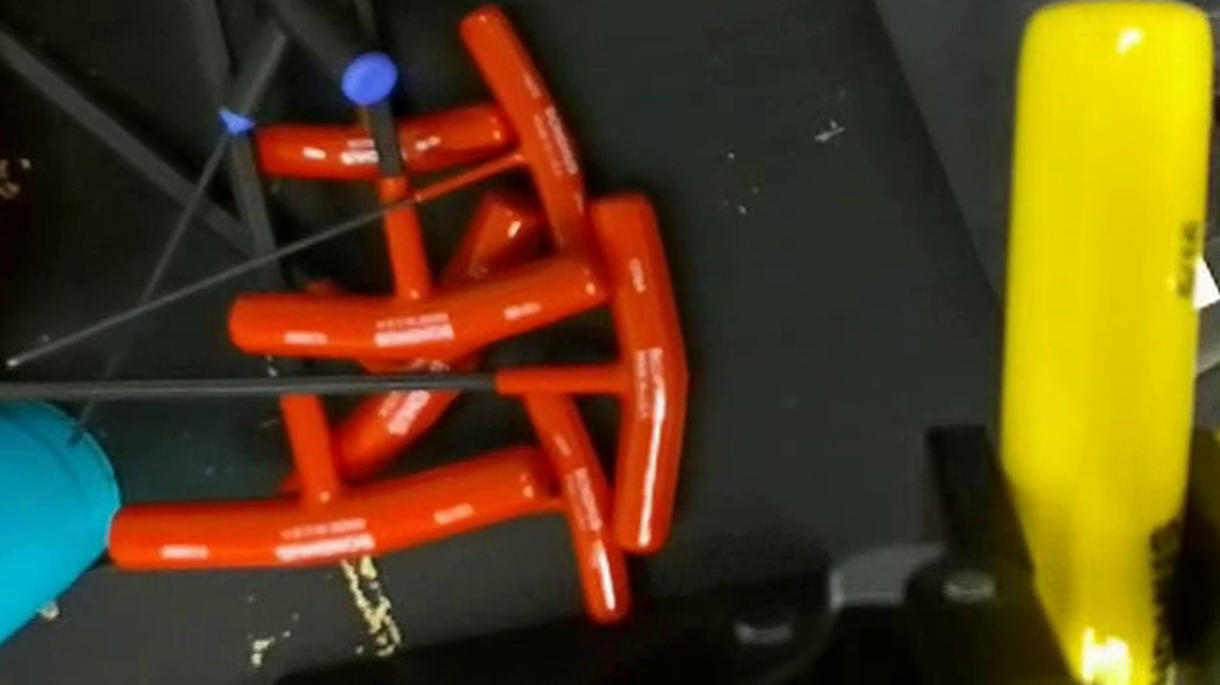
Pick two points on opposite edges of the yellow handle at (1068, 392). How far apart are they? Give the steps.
Real size ≈ 2.0 cm
Edges: (1002, 388), (1191, 401)
Size in pixels = √((1191 - 1002)² + (401 - 388)²) = 189 px
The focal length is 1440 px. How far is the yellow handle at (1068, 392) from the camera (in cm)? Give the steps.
Distance = focal length · real size / size in pixels = 1440 · 2.0 / 189 = 15.2 cm
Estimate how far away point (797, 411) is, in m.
0.406
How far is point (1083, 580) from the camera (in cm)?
15.2
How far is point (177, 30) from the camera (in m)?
0.409
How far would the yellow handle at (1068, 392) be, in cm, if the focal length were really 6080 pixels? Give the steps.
Distance = focal length · real size / size in pixels = 6080 · 2.0 / 189 = 64.3 cm
